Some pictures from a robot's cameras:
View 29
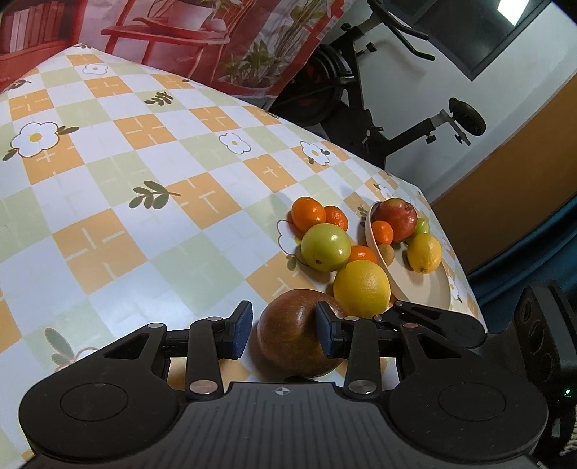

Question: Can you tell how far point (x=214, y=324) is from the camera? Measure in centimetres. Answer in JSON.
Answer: {"result_cm": 10.5}

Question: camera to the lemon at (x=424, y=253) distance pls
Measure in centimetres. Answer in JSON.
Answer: {"result_cm": 34.5}

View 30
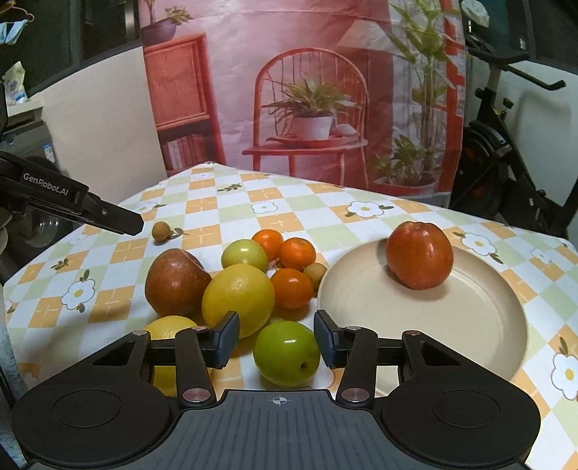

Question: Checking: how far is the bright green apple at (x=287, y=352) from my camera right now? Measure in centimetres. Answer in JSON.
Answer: {"result_cm": 15.0}

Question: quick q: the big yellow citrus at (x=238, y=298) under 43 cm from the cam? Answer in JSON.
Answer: {"result": true}

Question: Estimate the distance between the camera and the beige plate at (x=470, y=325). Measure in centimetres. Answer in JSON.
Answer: {"result_cm": 18.8}

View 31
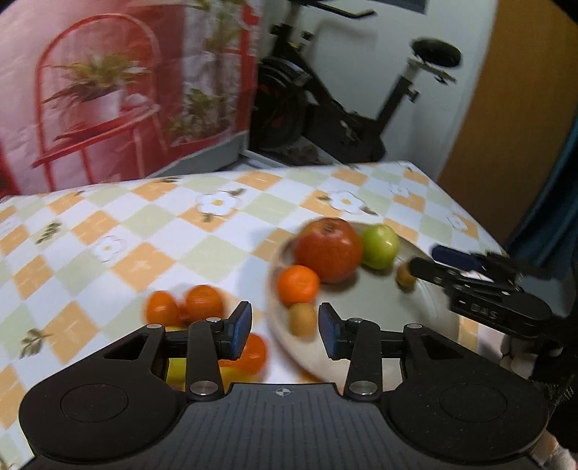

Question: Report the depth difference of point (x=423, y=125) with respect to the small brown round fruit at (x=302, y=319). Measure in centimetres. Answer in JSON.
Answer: {"result_cm": 90.2}

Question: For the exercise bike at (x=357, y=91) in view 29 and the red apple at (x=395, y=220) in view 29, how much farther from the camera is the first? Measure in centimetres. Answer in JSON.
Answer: {"result_cm": 78.4}

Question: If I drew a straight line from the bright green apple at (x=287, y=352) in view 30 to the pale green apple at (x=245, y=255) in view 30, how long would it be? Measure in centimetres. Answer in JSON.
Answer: {"result_cm": 11.6}

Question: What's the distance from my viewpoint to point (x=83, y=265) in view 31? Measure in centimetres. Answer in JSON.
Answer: {"result_cm": 24.4}

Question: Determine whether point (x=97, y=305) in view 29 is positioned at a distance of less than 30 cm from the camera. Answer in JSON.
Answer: {"result": true}

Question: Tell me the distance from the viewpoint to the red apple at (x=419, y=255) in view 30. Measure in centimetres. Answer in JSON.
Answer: {"result_cm": 21.6}

